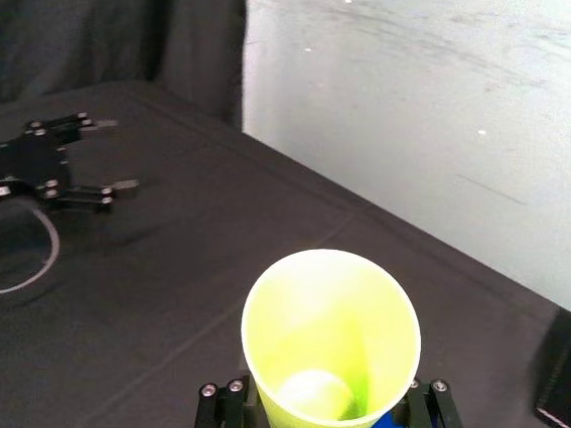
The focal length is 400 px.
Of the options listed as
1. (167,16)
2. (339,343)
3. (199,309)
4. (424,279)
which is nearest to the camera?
(339,343)

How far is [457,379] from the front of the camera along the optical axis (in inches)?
13.63

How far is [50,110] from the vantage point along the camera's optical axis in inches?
27.49

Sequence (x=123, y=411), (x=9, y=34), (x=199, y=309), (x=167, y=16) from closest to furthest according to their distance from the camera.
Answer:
1. (x=123, y=411)
2. (x=199, y=309)
3. (x=9, y=34)
4. (x=167, y=16)

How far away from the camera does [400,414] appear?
0.147 meters

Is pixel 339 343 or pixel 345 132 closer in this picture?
pixel 339 343

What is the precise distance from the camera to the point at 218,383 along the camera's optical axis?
1.079ft

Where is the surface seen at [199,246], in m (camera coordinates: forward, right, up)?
(0.458, -0.098, -0.037)

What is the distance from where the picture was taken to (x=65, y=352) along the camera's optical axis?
1.117ft

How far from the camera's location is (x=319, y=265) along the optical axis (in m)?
0.158

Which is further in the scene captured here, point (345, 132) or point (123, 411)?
point (345, 132)

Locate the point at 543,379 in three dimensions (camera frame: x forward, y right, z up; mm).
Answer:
(351, 237, -152)

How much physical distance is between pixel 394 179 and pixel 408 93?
0.594 ft

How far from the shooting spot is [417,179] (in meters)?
0.793

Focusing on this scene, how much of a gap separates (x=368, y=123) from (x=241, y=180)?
37.3 cm

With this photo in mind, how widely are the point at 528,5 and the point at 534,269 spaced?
428 mm

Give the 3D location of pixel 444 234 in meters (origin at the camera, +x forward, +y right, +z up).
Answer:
(0.797, 0.324, -0.041)

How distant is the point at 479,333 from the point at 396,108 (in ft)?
1.633

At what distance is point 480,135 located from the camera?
669 millimetres

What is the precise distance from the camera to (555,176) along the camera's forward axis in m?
0.610

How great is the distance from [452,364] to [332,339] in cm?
24.2

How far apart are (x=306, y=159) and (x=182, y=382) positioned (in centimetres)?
74.1

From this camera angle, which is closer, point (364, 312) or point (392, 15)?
point (364, 312)
